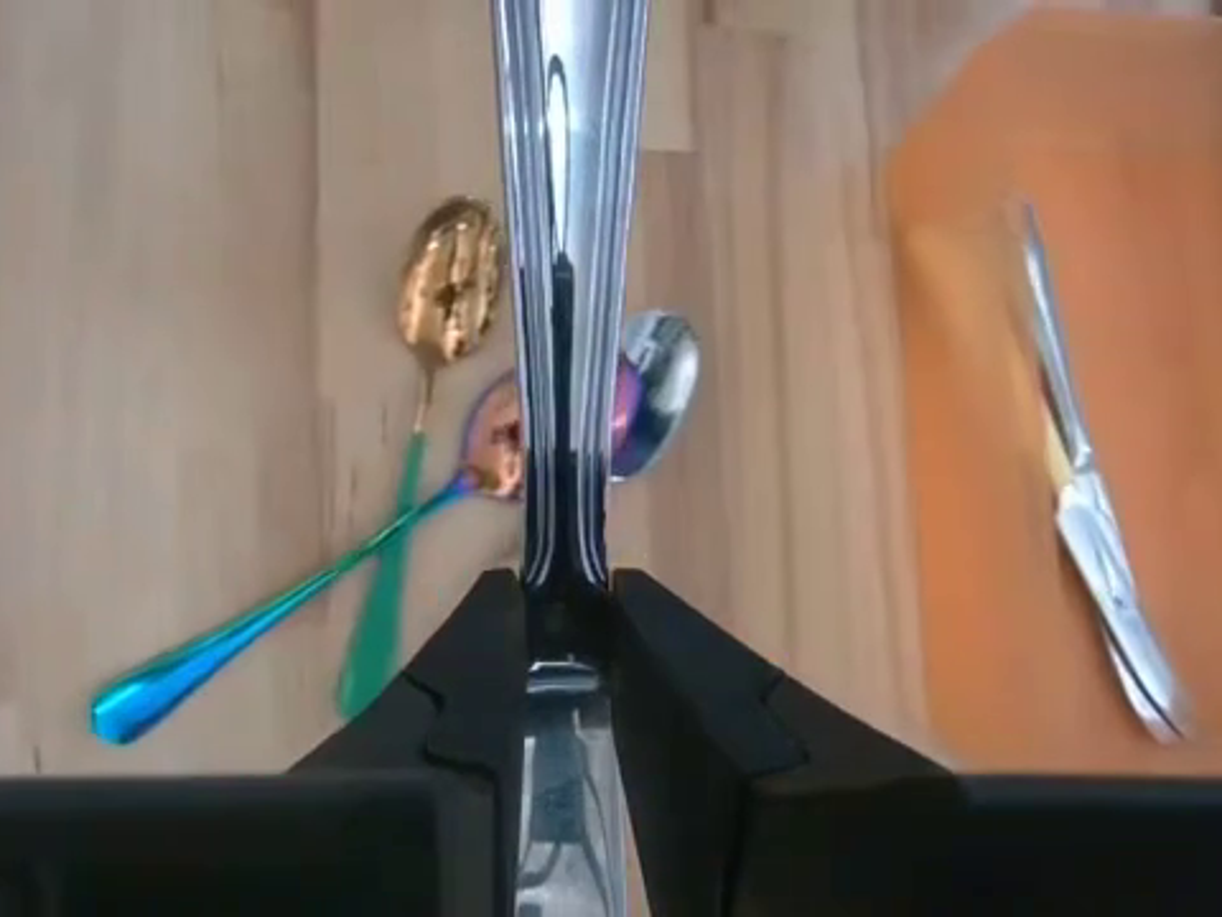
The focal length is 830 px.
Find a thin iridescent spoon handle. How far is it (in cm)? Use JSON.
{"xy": [161, 683], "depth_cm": 25.5}
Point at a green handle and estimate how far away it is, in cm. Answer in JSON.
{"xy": [378, 638], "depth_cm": 26.7}
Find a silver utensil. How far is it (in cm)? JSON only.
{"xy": [1083, 518], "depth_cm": 30.9}
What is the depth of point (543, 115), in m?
0.10
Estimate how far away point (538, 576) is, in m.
0.10
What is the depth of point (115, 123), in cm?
27.0
